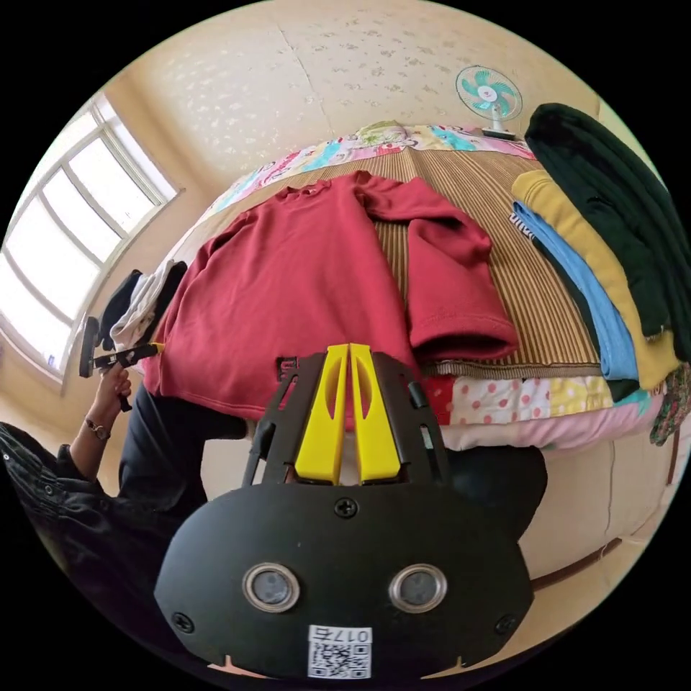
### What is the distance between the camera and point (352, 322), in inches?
9.7

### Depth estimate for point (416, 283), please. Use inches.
8.4

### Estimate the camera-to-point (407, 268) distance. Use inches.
10.4

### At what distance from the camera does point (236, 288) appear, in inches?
14.3

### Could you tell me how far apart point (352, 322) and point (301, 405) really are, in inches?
7.1

